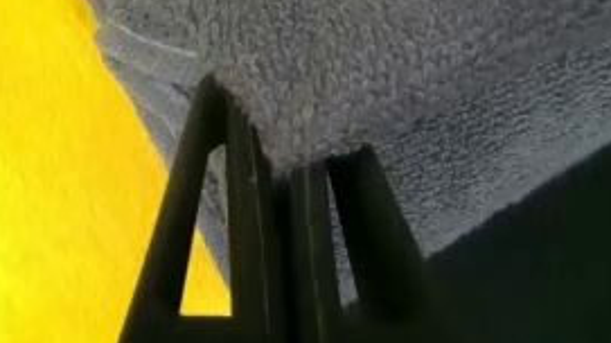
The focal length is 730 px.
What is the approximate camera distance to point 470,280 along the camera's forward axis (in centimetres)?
20.3

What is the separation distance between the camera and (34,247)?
0.188 m

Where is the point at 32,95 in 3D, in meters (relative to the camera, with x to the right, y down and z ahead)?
(-0.069, -0.019, 0.176)

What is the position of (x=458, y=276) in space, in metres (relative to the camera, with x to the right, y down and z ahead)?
(0.039, 0.028, 0.202)

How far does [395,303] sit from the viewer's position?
9.2cm

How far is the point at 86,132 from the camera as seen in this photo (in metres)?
0.180

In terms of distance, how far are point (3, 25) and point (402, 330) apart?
13.1 centimetres

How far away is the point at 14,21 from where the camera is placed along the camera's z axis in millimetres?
171

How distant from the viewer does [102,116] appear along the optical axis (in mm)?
179

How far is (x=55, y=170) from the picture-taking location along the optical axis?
182 millimetres

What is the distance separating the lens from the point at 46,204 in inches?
7.26

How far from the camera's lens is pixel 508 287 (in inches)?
8.05

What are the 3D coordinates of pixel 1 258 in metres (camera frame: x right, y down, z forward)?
(-0.082, 0.024, 0.188)

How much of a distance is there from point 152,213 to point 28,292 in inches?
1.65
